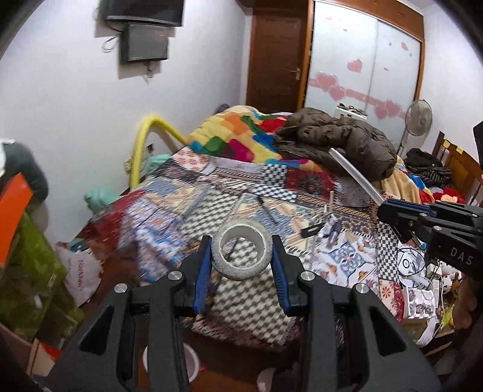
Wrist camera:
The real-world width of the tape roll at pixel x=249, y=229 is close to 3.4 cm.
For the patchwork bedspread at pixel x=156, y=225 versus the tape roll at pixel x=249, y=229, the deeper object is the patchwork bedspread.
